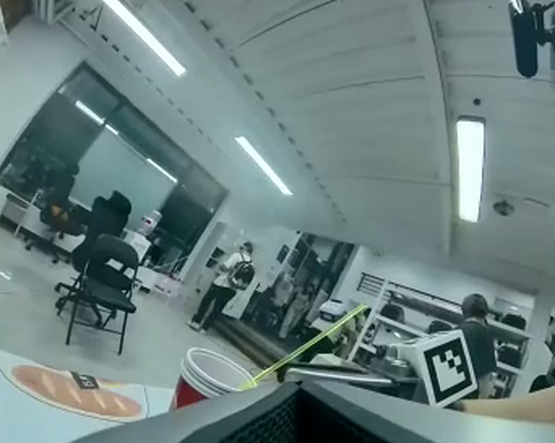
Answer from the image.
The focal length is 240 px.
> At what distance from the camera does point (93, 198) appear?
348.7 cm
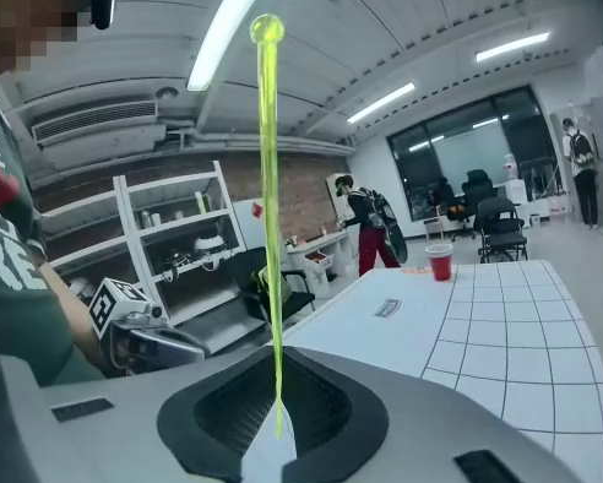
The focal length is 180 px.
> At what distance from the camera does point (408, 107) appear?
344.0 cm
